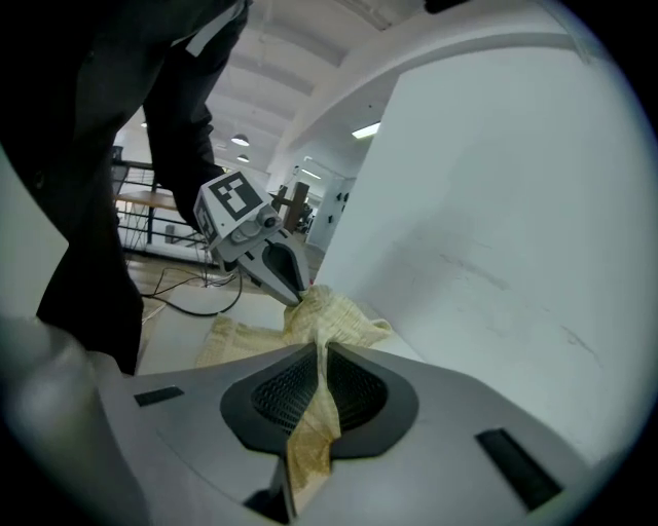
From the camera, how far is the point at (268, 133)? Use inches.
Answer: Around 137.8 inches.
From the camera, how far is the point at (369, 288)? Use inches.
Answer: Around 24.8 inches.
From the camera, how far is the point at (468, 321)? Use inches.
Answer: Around 12.4 inches.
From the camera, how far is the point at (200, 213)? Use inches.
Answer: Around 5.3 inches.
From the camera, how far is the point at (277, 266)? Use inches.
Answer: Around 8.5 inches.
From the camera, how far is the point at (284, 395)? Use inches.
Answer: Around 2.7 inches.
